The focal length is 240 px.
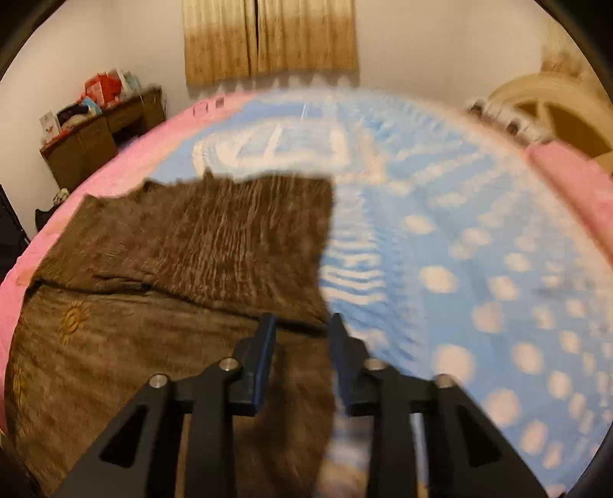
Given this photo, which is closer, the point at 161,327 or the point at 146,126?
the point at 161,327

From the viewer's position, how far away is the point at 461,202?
0.233 meters

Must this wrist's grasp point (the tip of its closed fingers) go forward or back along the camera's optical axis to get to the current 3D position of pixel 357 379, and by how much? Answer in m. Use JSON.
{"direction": "back", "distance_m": 0.059}

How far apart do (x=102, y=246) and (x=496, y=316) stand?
0.388 metres

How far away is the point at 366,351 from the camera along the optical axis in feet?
0.277

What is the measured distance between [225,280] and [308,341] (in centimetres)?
7.5

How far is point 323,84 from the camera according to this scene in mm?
1594

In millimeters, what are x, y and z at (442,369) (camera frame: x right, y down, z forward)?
(91, 68, 117)

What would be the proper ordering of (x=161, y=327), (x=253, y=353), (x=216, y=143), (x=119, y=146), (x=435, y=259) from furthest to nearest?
(x=119, y=146)
(x=216, y=143)
(x=435, y=259)
(x=161, y=327)
(x=253, y=353)

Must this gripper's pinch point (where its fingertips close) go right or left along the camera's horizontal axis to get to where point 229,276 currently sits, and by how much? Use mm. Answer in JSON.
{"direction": "left", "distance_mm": 51}

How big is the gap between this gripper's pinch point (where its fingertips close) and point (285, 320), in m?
0.013

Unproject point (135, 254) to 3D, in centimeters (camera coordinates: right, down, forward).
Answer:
(-15.4, -0.7, 18.3)

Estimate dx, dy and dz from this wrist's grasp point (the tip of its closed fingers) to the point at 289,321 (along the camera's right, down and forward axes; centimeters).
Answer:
(-0.7, -0.1, 0.8)

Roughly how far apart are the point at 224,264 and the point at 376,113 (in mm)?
596

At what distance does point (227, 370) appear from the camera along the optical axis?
0.236 feet

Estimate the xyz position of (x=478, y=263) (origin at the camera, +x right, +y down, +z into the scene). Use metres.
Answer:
(0.164, 0.002, 0.168)

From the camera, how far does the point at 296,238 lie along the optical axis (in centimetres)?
17.9

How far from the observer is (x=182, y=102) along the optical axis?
5.498 ft

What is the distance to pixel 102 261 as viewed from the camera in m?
0.180

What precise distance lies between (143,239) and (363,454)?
25.1 centimetres

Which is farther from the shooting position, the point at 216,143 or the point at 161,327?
the point at 216,143

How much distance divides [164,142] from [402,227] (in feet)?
1.798

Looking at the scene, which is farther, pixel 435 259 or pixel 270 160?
pixel 270 160

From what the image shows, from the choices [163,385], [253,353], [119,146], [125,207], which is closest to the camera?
[163,385]

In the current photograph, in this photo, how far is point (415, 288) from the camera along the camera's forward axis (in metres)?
0.159

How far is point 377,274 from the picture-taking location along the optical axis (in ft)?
0.556

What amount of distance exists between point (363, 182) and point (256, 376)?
0.253 meters
